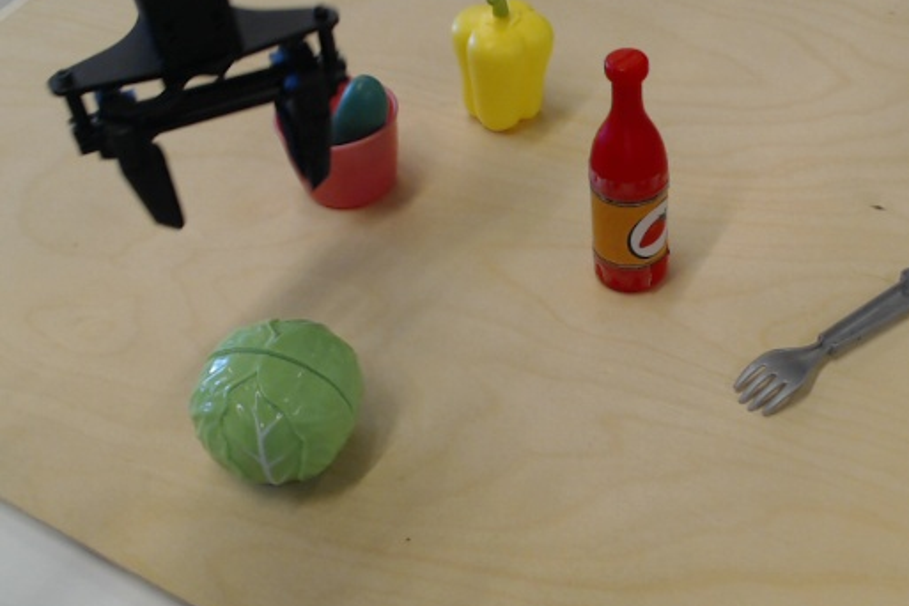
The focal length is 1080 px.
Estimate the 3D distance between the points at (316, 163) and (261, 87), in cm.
3.7
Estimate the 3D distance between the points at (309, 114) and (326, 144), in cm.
1.7
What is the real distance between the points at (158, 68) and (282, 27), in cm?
4.6
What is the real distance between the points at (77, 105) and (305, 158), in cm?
8.2
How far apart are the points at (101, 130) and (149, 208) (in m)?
0.034
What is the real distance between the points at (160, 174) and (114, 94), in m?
0.031
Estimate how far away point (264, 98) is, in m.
0.404
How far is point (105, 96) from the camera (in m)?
0.382
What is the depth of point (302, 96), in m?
0.399
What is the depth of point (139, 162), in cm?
38.9
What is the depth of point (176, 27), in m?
0.364
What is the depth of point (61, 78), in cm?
37.1
